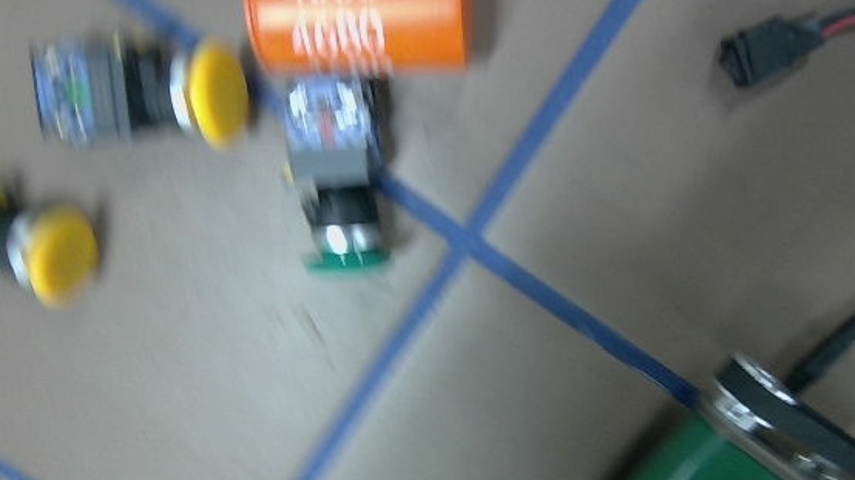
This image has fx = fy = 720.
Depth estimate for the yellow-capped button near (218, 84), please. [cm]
28.9 cm
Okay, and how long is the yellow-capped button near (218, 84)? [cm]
4.1 cm
